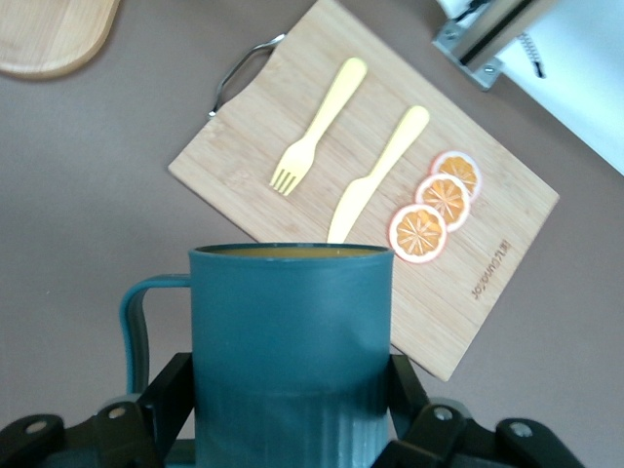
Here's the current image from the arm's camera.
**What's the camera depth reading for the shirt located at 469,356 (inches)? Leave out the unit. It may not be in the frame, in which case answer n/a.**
n/a

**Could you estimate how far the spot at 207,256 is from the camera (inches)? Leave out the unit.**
4.7

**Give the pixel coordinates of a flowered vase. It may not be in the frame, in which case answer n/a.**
n/a

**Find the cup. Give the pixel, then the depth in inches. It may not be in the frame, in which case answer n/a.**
291,341, 4.5 inches

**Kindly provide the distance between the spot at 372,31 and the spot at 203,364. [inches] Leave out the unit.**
15.4

